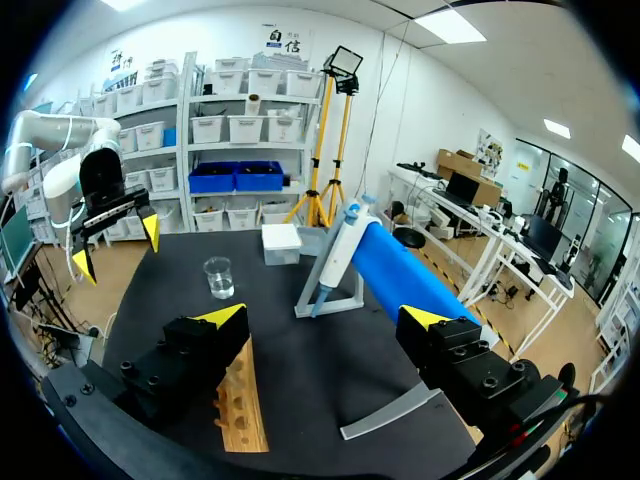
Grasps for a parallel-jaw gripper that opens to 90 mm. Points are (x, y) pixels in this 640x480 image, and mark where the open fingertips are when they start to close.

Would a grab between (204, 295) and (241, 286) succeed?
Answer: No

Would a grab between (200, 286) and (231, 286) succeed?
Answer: No

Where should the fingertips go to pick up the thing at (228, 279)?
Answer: [[202, 278], [236, 271]]

